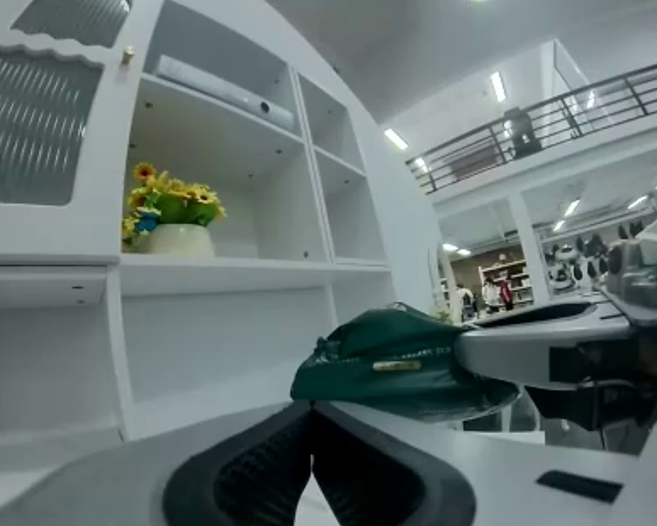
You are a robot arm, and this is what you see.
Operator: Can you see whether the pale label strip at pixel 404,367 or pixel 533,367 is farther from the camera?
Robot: the pale label strip at pixel 404,367
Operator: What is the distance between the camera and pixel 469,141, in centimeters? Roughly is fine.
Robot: around 420 cm
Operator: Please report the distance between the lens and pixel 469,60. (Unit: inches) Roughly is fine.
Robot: around 136 in
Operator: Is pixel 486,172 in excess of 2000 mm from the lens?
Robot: yes
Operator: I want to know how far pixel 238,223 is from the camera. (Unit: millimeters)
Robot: around 690 mm
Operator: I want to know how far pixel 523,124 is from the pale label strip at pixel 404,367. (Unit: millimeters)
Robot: around 5505 mm
